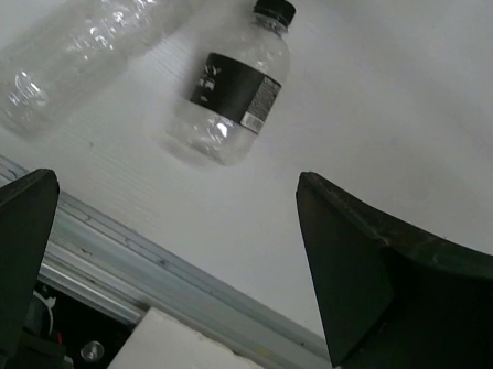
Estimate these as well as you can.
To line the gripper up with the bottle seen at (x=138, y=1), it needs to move 1.5 inches to the left.
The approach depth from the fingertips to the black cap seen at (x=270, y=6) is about 7.9 inches.
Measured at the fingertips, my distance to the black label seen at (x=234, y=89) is 7.0 inches.
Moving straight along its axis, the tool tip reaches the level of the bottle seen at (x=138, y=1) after 8.4 inches.
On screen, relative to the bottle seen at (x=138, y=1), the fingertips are lower.
